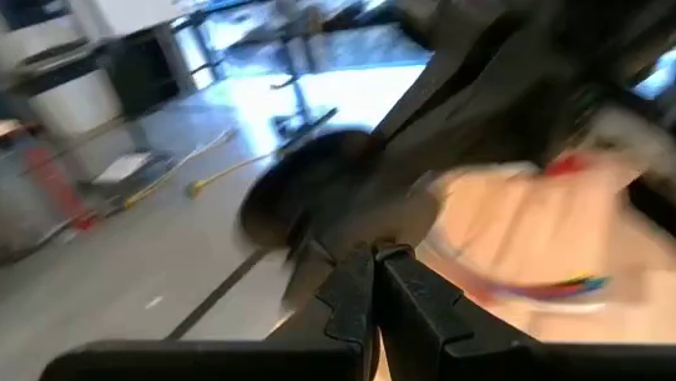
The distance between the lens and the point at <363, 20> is 7ft.
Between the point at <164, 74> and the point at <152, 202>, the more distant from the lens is the point at <164, 74>.
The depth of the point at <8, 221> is 9ft.
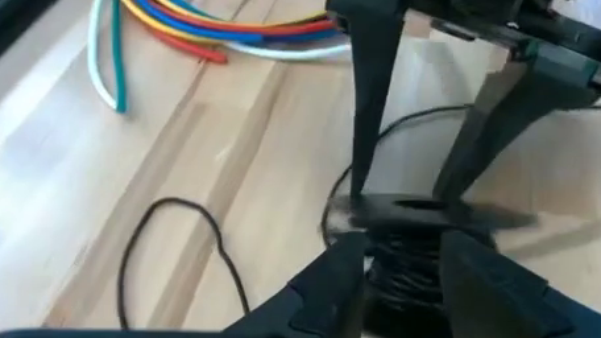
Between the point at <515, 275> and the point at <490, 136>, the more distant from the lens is the point at <490, 136>.
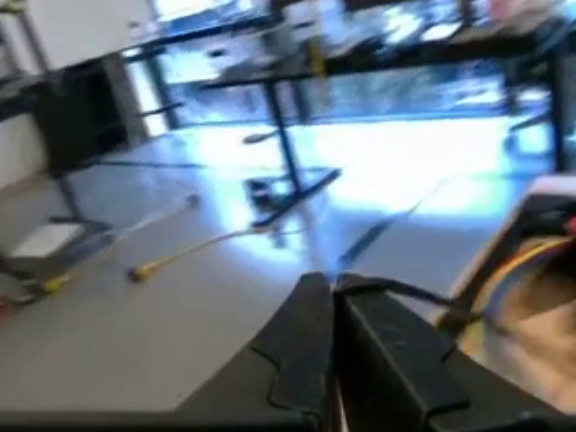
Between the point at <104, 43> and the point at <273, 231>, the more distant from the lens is the point at <104, 43>.
